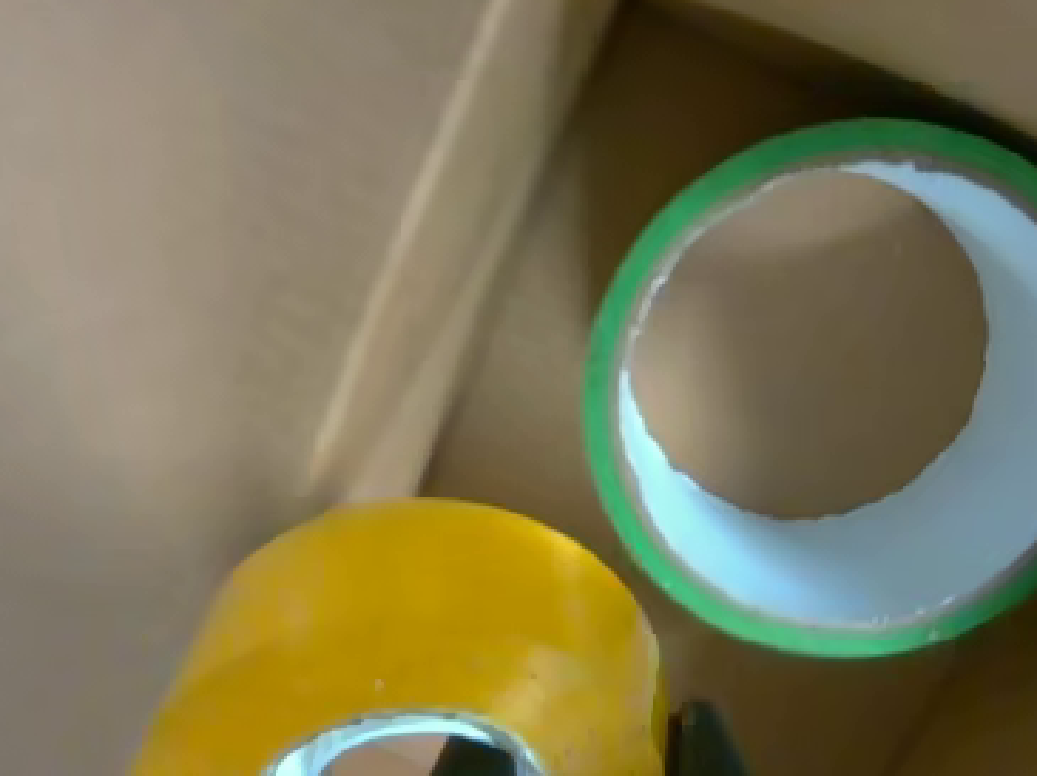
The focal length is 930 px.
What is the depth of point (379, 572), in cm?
8.4
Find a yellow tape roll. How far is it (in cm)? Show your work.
Location: (421, 606)
Opposite edges: (160, 714), (663, 714)
Apparent size = 663 - 160 = 503 px
Actual size ≈ 4.5 cm
Distance from the camera = focal length · actual size / apparent size = 930 · 4.5 / 503 = 8.3 cm
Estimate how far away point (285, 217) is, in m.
0.096
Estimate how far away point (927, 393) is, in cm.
19.8
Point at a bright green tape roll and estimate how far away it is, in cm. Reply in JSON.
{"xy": [876, 578], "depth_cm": 17.9}
